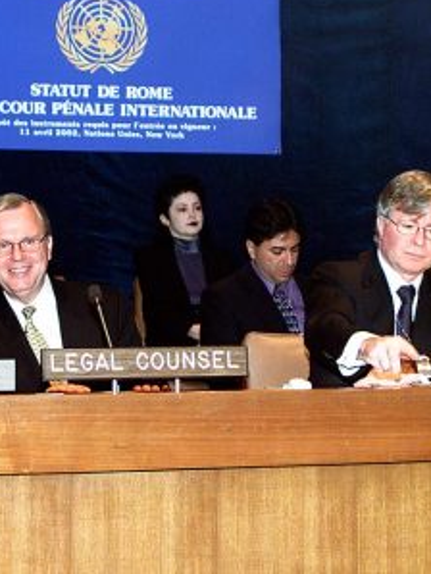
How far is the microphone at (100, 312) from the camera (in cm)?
367.0
